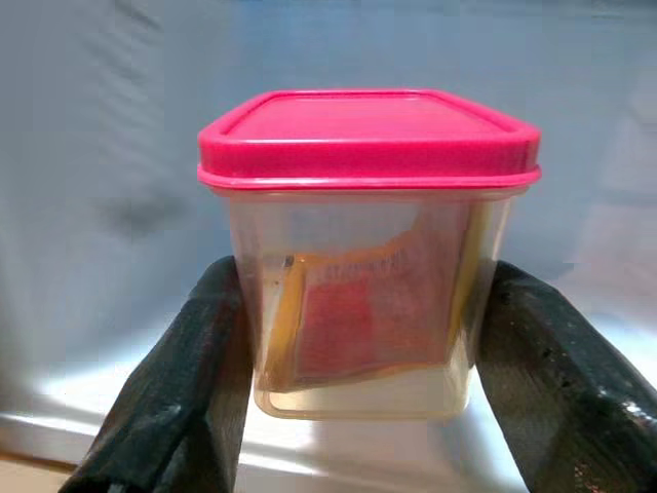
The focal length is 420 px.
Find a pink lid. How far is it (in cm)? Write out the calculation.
Position in the image: (370, 135)
Edges: (198, 141), (540, 138)
Size in the image = sqrt((540 - 198)^2 + (141 - 138)^2) = 342 px
Real size: about 5.6 cm
Depth = focal length * real size / size in the image = 420 * 5.6 / 342 = 6.9 cm
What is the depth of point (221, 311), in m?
0.072
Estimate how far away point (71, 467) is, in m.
0.184
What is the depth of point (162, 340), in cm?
6.7
